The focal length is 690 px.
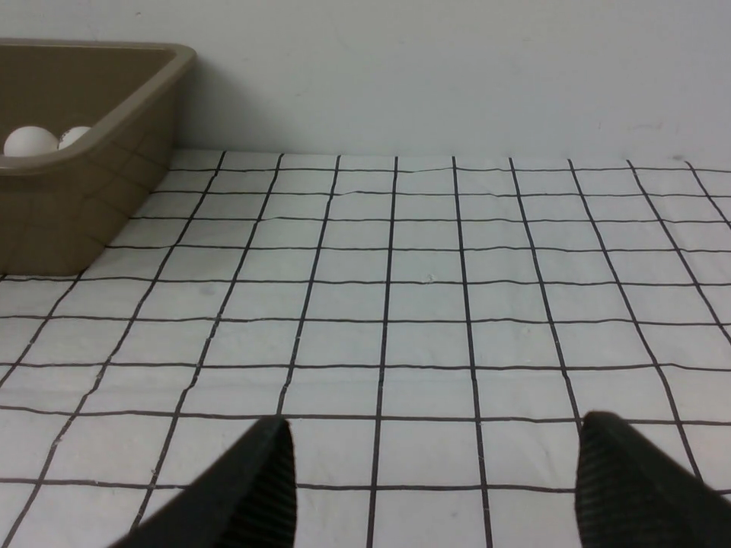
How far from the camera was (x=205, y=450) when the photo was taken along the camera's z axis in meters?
0.325

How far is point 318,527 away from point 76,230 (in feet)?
0.814

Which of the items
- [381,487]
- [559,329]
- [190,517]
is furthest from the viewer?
[559,329]

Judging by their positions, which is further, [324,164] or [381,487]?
[324,164]

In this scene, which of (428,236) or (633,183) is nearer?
(428,236)

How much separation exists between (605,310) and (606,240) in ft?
0.269

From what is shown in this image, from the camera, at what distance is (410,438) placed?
325mm

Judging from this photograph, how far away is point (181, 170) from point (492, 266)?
280 millimetres

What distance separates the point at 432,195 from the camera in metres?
0.532

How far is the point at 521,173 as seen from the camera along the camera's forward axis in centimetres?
55.8

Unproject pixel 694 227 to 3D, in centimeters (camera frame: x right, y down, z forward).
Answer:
(23.2, -3.3, 47.6)

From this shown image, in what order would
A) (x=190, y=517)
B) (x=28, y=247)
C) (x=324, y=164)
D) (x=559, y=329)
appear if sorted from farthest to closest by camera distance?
(x=324, y=164)
(x=28, y=247)
(x=559, y=329)
(x=190, y=517)

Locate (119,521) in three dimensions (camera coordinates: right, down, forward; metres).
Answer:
(-0.102, 0.103, 0.295)

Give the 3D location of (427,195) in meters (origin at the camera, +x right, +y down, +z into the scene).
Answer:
(0.048, -0.060, 0.530)

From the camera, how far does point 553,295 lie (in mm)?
416

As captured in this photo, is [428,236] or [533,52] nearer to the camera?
[428,236]

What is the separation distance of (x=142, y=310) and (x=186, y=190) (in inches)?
6.17

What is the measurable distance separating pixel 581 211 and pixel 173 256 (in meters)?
0.290

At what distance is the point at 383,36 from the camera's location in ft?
1.769

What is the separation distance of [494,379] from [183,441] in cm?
15.7

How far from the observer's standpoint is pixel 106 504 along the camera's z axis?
30.3 centimetres

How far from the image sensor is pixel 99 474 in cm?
31.7

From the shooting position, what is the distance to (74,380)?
370mm
